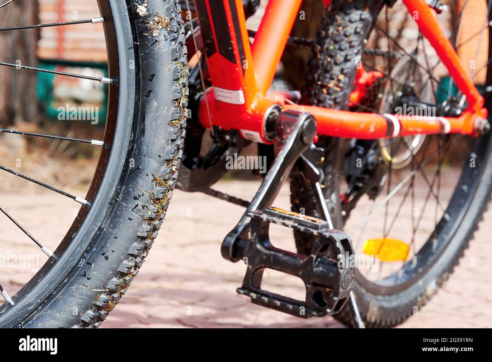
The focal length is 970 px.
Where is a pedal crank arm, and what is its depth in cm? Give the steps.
Location: (280, 170)
Opposite edges: (226, 258), (308, 114)
Size in the image = √((308 - 226)² + (258 - 114)²) = 166 px
Actual size ≈ 17.3 cm
Distance = focal length × actual size / size in the image = 970 × 17.3 / 166 = 101.1 cm
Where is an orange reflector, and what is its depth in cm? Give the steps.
Location: (387, 249)
Opposite edges: (364, 245), (408, 252)
Size in the image = √((408 - 364)² + (252 - 245)²) = 45 px
Actual size ≈ 7.4 cm
Distance = focal length × actual size / size in the image = 970 × 7.4 / 45 = 159.5 cm
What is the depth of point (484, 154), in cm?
136.7
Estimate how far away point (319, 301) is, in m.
0.975
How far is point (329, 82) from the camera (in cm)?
107.8
